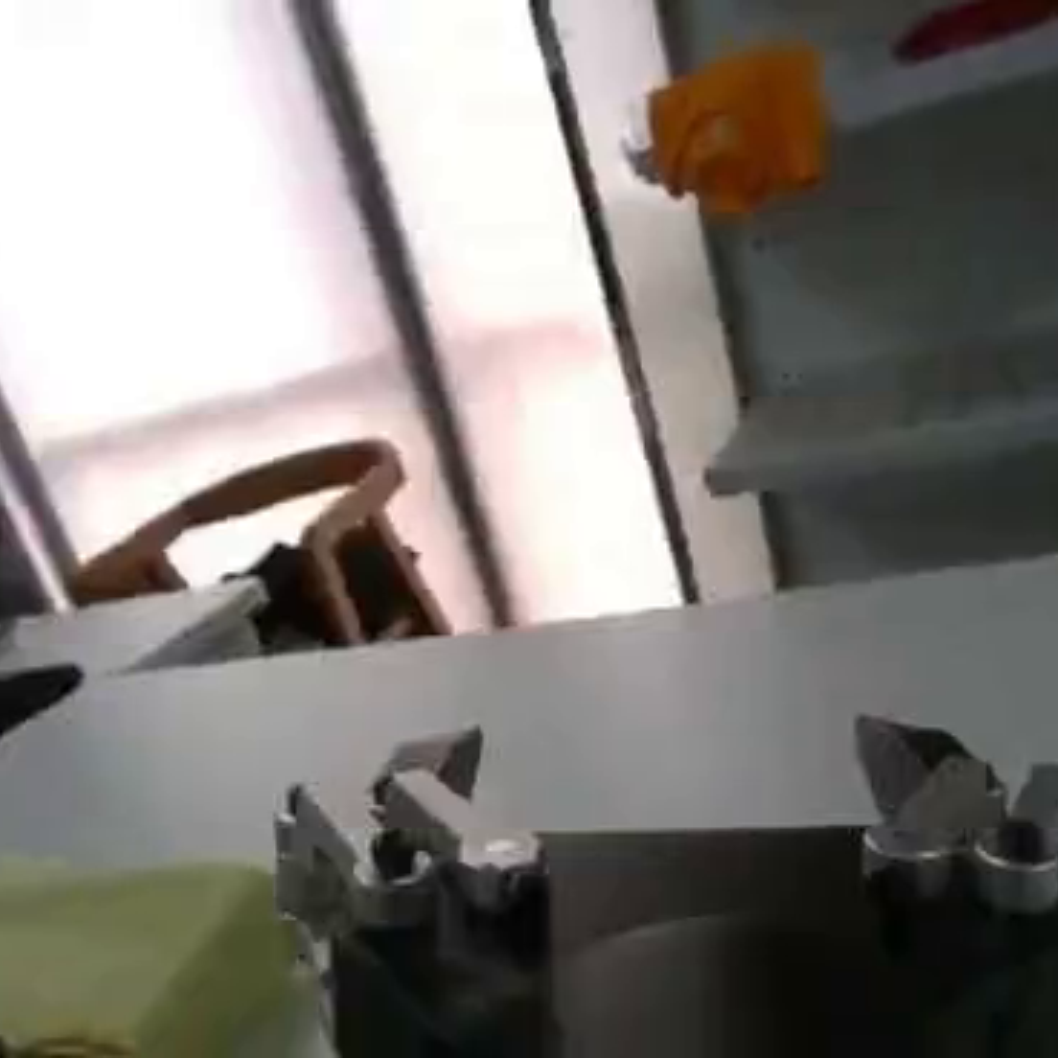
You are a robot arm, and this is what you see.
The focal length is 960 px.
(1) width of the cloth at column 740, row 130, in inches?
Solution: ~7.1 inches
